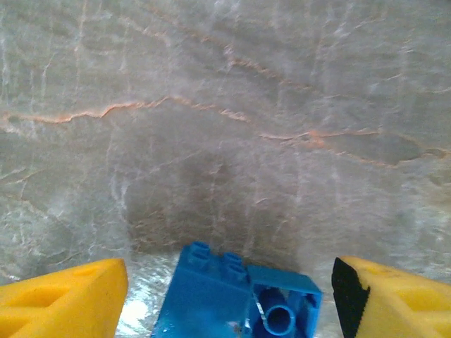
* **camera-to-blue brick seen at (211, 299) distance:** 4.1 in
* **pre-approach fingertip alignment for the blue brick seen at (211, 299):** left by 0.2 in; down by 0.7 in
